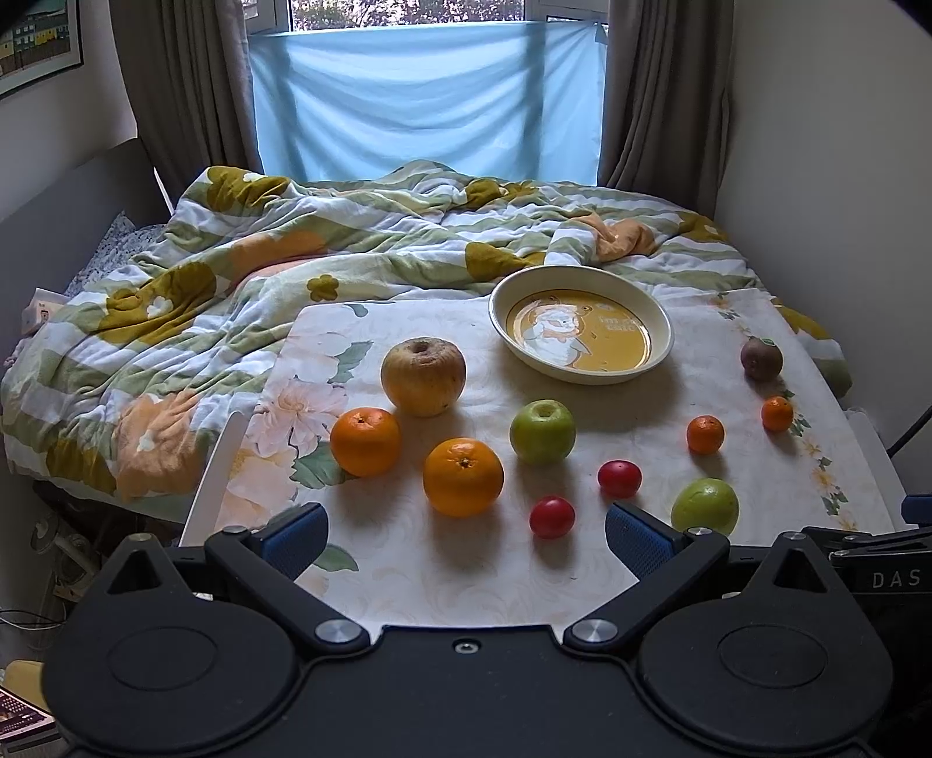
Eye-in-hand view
For the large orange at (464,477), the width is 0.056 metres.
The estimated depth of the cream bowl at (535,280) from the camera is 0.499 metres.
The kiwi at (762,359) is at a depth of 0.394 metres.
